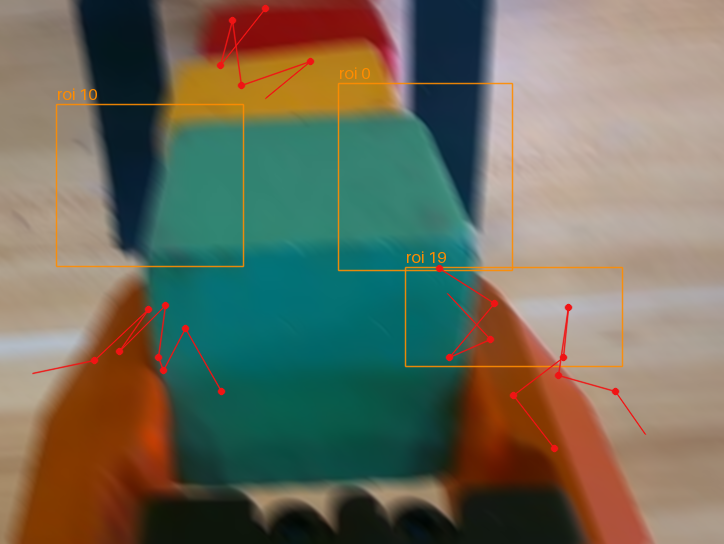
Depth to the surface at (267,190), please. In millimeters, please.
Roughly 112 millimeters.
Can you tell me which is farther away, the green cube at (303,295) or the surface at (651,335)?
The surface at (651,335).
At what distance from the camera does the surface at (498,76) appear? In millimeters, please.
Roughly 216 millimeters.
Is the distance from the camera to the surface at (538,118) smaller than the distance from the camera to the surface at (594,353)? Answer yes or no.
Yes.
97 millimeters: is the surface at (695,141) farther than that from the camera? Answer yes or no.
Yes.
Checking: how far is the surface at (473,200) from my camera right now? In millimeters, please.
Roughly 235 millimeters.
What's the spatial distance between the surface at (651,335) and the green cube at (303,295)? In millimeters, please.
Roughly 187 millimeters.
